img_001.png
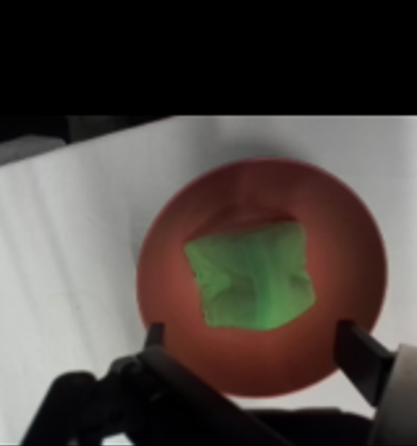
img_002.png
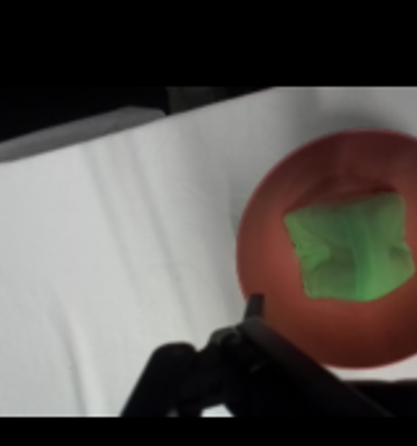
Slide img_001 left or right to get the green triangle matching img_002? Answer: Right
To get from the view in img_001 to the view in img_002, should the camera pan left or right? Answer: Left
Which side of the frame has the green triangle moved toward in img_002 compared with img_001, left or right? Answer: Right
